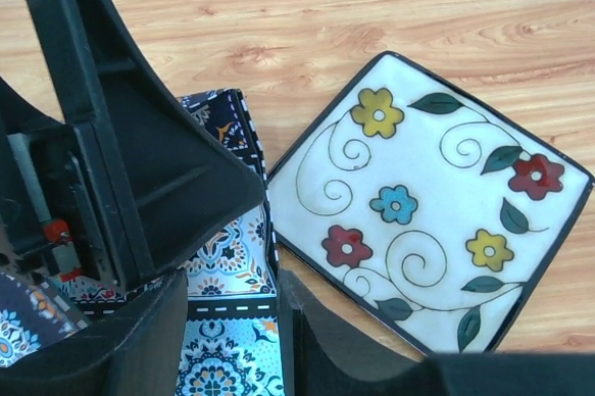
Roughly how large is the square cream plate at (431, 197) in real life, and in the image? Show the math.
Actual size ~ 21.3 cm
Edges: (304, 132), (538, 281)
Size in the image = sqrt((538 - 304)**2 + (281 - 132)**2) = 277 px
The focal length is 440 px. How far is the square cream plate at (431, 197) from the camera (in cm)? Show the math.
Distance = focal length * actual size / size in the image = 440 * 21.3 / 277 = 33.8 cm
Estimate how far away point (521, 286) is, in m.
0.326
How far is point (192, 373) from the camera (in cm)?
32.2
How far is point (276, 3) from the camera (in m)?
0.443
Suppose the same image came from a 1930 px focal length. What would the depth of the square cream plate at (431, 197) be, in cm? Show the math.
Distance = focal length * actual size / size in the image = 1930 * 21.3 / 277 = 148.4 cm
